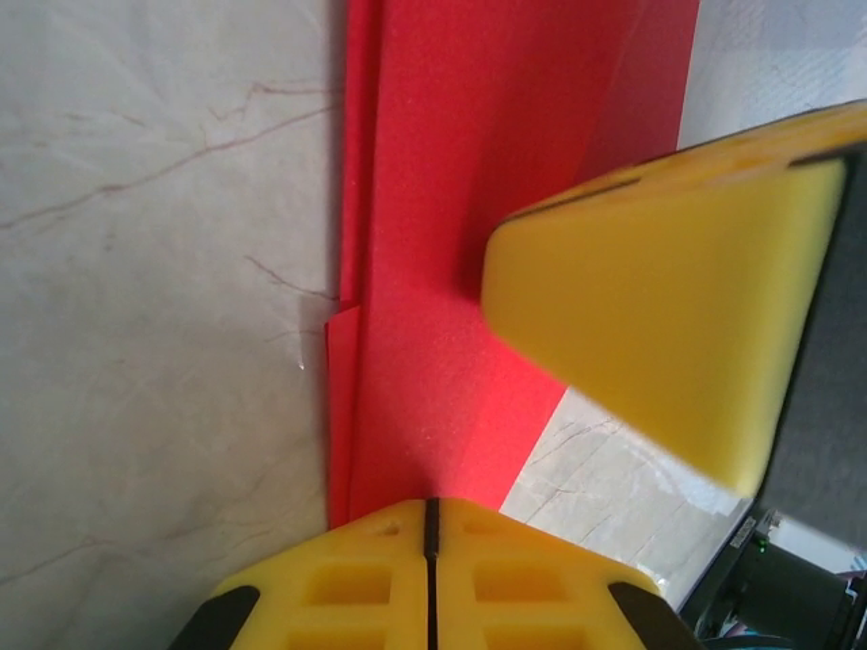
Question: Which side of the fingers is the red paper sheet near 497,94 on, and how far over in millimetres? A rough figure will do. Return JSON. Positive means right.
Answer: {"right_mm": 9}

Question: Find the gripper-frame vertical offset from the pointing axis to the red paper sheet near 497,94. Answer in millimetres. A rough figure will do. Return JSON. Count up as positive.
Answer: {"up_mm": 69}

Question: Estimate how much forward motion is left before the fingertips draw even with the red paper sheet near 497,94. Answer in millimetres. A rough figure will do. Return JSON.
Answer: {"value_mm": 13}

